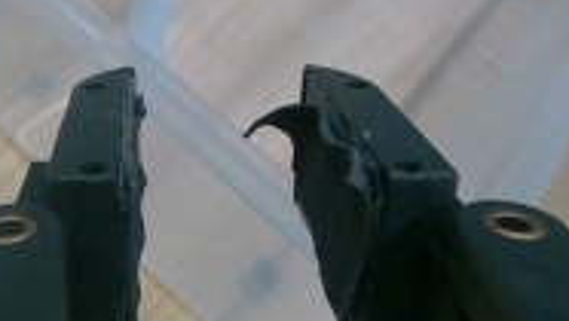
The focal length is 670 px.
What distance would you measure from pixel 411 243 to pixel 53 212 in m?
0.045

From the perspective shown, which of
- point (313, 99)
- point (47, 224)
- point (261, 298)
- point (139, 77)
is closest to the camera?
point (47, 224)

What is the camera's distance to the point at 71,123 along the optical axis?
92 millimetres

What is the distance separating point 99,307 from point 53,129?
0.154 metres

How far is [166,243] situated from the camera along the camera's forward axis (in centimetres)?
24.8

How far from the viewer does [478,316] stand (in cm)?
7.4

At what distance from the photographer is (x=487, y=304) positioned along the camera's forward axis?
7.2cm

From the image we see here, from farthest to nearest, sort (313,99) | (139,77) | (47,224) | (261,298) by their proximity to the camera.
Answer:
1. (261,298)
2. (139,77)
3. (313,99)
4. (47,224)

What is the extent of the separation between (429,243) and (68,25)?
114 millimetres

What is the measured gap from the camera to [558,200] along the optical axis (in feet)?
1.103

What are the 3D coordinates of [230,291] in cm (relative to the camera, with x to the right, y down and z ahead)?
(-2.1, 4.9, 24.9)

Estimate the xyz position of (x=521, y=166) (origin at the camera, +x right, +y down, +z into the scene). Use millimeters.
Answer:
(66, 1, 203)

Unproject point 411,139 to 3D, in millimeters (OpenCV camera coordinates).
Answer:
(17, -3, 95)

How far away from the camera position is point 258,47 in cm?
31.3

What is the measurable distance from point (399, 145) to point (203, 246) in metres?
0.171

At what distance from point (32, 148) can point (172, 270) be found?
70 millimetres

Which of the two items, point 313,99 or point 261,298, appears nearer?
point 313,99

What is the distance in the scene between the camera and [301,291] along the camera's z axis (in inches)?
10.24

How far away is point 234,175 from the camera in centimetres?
16.2

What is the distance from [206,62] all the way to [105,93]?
19.6cm

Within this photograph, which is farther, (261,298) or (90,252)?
(261,298)

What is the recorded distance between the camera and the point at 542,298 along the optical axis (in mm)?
70
